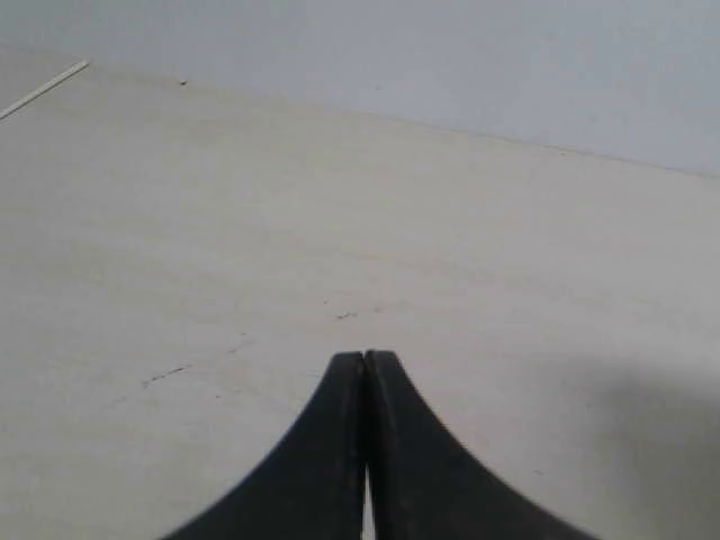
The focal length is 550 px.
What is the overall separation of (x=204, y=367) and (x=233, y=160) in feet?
0.840

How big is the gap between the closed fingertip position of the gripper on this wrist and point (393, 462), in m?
0.044

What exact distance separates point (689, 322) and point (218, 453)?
1.174 ft

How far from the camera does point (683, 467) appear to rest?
0.318 metres

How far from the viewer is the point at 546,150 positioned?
65.2cm

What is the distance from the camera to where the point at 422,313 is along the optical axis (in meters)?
0.392

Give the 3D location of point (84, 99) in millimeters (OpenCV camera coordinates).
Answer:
(-286, -153, 587)

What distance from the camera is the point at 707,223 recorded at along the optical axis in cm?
56.0

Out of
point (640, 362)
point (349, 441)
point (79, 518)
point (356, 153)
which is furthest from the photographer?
point (356, 153)

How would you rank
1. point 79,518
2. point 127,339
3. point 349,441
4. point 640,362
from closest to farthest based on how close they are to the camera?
point 349,441 < point 79,518 < point 127,339 < point 640,362

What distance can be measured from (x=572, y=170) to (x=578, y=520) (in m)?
0.423

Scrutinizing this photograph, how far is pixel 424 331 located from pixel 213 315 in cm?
14.1

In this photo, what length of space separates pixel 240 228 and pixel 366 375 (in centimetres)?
35.4

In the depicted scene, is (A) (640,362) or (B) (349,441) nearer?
(B) (349,441)

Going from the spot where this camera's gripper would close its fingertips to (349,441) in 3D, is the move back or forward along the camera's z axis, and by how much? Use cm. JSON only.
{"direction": "back", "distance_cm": 3.8}

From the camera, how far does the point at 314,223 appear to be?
46.4 cm

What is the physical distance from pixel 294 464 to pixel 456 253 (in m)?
0.394

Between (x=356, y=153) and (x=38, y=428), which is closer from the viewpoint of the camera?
(x=38, y=428)

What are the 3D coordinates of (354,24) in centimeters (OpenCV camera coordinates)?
(-0.3, -23.9, 60.2)

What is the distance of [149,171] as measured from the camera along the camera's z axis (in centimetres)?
49.2

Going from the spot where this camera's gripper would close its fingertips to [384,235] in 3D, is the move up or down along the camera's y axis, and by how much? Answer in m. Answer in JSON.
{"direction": "up", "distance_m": 0.040}

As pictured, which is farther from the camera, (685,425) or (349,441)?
(685,425)

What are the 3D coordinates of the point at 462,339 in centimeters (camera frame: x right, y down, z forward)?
(7.1, 6.4, 37.7)

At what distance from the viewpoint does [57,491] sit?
0.258m

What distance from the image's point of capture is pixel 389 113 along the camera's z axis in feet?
2.165

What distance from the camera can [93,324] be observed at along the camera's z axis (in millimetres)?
341

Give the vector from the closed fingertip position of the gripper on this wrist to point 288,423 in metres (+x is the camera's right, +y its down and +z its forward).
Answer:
(-0.040, 0.066, 0.184)
